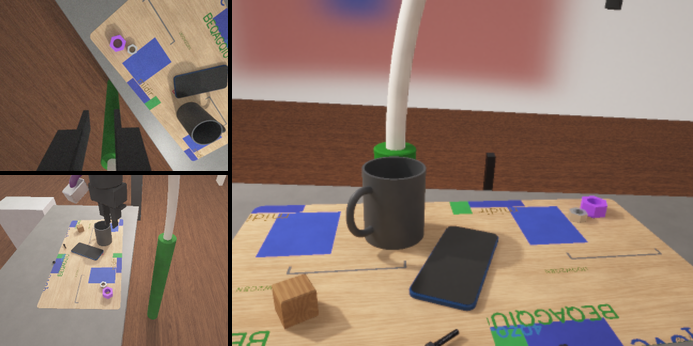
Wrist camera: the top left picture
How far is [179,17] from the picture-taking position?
384 mm

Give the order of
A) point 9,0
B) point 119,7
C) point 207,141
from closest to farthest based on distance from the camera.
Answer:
point 119,7 < point 207,141 < point 9,0

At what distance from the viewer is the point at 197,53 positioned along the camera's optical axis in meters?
0.42

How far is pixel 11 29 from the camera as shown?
1147mm

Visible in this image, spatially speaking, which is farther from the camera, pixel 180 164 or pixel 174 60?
pixel 180 164

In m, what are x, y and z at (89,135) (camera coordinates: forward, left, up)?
(1.529, 0.250, -0.520)

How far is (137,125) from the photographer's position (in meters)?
1.49

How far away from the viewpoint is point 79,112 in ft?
4.68

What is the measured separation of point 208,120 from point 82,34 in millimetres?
402

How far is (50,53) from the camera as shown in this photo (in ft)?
4.00

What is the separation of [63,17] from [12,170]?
178.8 centimetres

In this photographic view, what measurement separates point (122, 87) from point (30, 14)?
107.4 centimetres

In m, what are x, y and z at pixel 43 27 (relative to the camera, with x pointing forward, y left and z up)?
(1.146, 0.545, 0.448)

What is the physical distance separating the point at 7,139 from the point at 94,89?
3.601 ft

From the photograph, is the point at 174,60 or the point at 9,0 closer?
the point at 174,60

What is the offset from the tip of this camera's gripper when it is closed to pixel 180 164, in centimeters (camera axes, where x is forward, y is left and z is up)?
(45.1, -27.2, -28.2)

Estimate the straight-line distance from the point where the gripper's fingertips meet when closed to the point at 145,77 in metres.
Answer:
0.34

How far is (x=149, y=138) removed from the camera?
5.095 ft

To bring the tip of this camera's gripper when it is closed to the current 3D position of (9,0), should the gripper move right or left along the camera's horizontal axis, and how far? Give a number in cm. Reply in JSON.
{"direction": "left", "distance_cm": 75.7}

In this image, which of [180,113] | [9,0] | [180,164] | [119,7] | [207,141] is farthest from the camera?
[9,0]

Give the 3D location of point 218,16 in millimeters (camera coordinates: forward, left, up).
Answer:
(384, -272, 180)

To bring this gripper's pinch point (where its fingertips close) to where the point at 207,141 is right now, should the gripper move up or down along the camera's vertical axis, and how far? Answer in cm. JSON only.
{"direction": "down", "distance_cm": 13.0}

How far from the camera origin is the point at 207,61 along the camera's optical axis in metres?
0.43

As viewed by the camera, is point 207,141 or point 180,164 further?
point 180,164

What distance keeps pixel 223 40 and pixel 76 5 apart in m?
0.41

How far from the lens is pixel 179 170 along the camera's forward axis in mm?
588

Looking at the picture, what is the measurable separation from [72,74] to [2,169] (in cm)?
145.6
